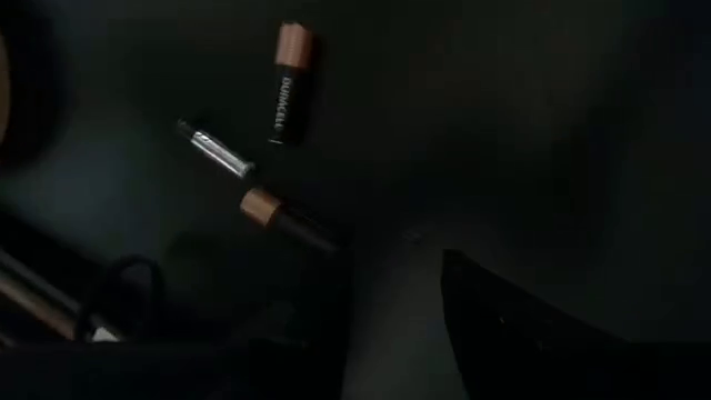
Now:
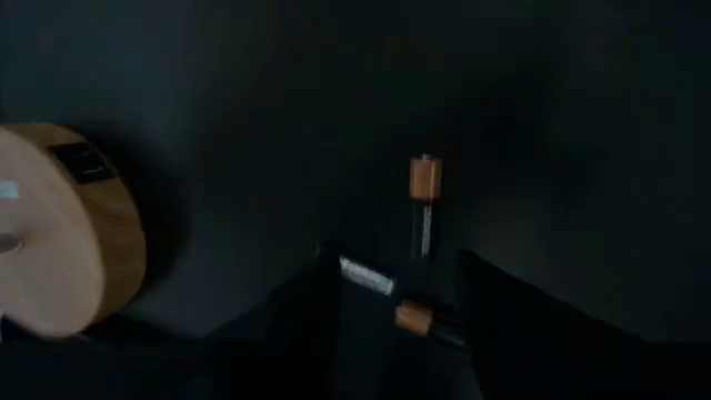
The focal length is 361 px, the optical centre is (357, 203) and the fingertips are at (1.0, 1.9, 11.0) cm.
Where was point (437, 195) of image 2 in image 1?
[304, 66]
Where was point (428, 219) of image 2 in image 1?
[285, 89]
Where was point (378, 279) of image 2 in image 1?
[229, 158]
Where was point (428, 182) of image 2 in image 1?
[295, 49]
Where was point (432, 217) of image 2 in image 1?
[292, 88]
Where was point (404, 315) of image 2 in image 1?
[248, 202]
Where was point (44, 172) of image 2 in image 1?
out of view
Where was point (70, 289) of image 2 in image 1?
out of view
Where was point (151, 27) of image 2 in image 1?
out of view
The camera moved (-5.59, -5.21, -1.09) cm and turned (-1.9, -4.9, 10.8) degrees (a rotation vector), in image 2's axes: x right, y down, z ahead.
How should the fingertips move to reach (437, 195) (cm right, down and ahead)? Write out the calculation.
In image 1: (304, 66)
Lens distortion: small
Without the rotation = (304, 66) rotated by (1.9, 4.9, -10.8) degrees = (309, 63)
Shift in y = 63 − 195 = -132 px
Pixels from centre = 63 − 203 = -140 px
Depth = (focal length × move down − pixels from centre × move ahead) / shift = (361 × (-5.21) − (-140) × (-1.09)) / (-132) = (-1880.81 − 152.6) / (-132) = -2033.41 / (-132) = 15.4 cm
Right of the camera = (x − centre x) × depth / focal length = (437 − 357) × 15.4 / 361 = 3.4 cm
Down from the camera = (y − centre y) × depth / focal length = (195 − 203) × 15.4 / 361 = -0.3 cm
From the fingertips = (right, down, depth) − fingertips = (3.4, -0.3, 15.4) − (1.0, 1.9, 11.0) = (2.4, -2.2, 4.4) cm
Would closing now pinch that exact spot? no
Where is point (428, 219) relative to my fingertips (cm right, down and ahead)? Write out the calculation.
In image 1: (285, 89)
Lens distortion: small
Without the rotation = (285, 89) rotated by (1.9, 4.9, -10.8) degrees = (295, 90)
Shift in x = 295 − 428 = -133 px
Pixels from centre = 295 − 357 = -62 px
Depth = (focal length × move right − pixels from centre × move ahead) / shift = (361 × (-5.59) − (-62) × (-1.09)) / (-133) = (-2017.99 − 67.58) / (-133) = -2085.57 / (-133) = 15.7 cm
Right of the camera = (x − centre x) × depth / focal length = (428 − 357) × 15.7 / 361 = 3.1 cm
Down from the camera = (y − centre y) × depth / focal length = (219 − 203) × 15.7 / 361 = 0.7 cm
From the fingertips = (right, down, depth) − fingertips = (3.1, 0.7, 15.7) − (1.0, 1.9, 11.0) = (2.1, -1.2, 4.7) cm
Would closing now pinch that exact spot? no
